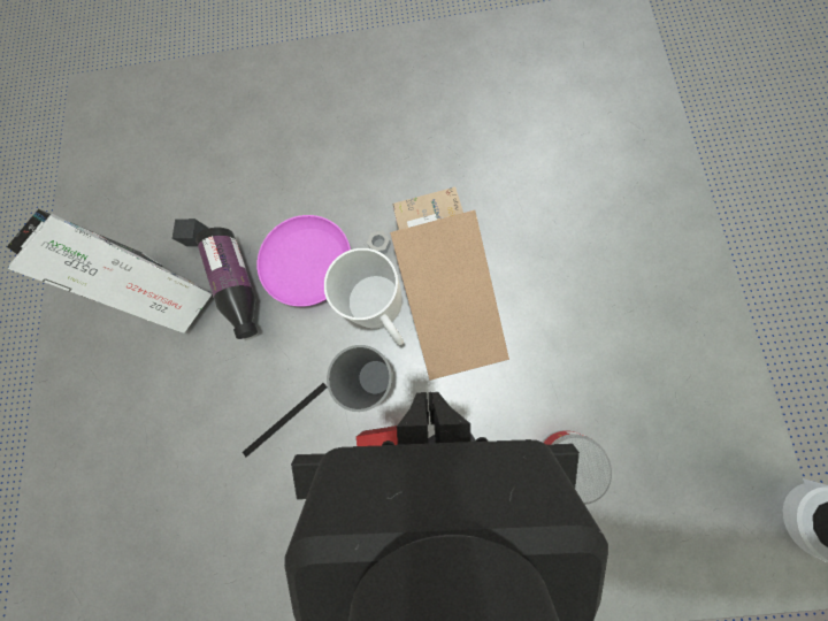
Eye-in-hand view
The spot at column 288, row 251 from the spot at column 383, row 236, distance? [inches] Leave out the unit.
6
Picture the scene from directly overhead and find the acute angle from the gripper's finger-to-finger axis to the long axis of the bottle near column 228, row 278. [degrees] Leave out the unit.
69
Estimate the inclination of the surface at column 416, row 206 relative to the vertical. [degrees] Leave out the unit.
90
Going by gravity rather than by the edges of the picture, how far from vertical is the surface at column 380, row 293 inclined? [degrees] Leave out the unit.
90
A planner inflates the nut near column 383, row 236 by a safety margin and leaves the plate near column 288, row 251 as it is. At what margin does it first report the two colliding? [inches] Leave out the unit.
1
